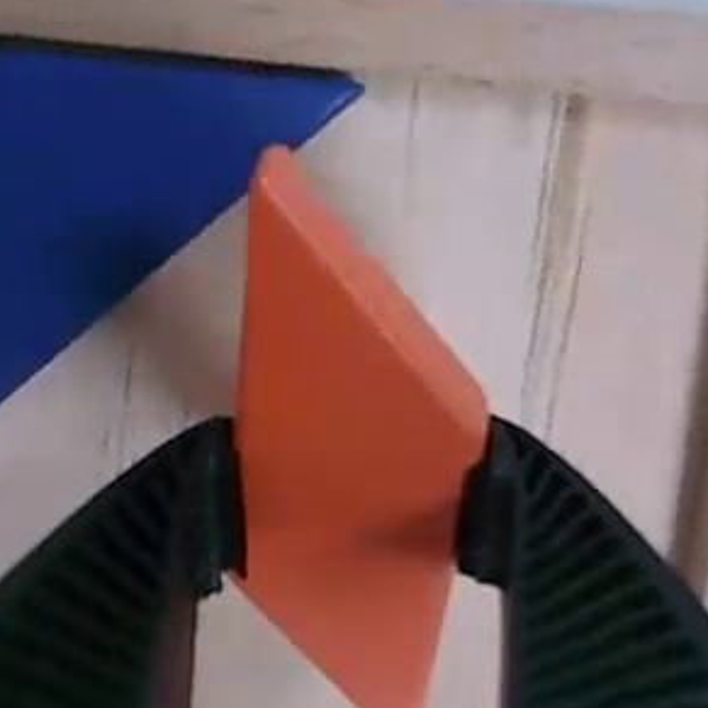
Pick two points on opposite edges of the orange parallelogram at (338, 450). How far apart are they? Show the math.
Real size ≈ 2.8 cm
Opposite edges: (235, 444), (480, 460)
Size in pixels = √((480 - 235)² + (460 - 444)²) = 246 px
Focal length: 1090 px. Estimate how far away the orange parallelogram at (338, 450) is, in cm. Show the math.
Depth = focal length × real size / size in pixels = 1090 × 2.8 / 246 = 12.4 cm
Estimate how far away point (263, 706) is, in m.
0.156
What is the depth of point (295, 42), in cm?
13.3
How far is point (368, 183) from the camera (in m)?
0.141
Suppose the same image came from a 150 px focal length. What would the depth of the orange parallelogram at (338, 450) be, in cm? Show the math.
Depth = focal length × real size / size in pixels = 150 × 2.8 / 246 = 1.7 cm
